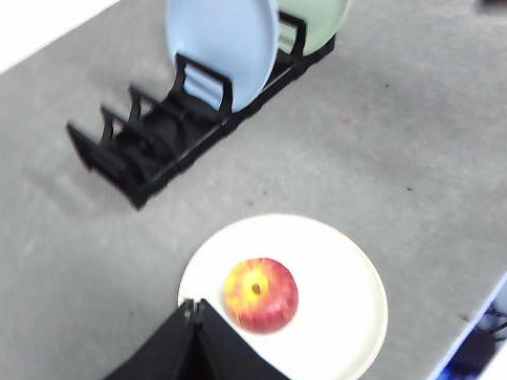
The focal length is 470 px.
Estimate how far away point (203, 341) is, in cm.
10.4
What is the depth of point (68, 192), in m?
0.631
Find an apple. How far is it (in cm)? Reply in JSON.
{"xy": [261, 294], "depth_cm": 45.2}
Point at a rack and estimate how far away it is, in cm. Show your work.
Position in the image: (178, 135)
Opposite edges: (175, 59), (232, 130)
Apparent size = sqrt((232 - 175)^2 + (130 - 59)^2) = 91 px
True size: about 13.0 cm
Distance from the camera = focal length * true size / apparent size = 470 * 13.0 / 91 = 67.1 cm
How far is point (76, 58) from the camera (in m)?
0.811
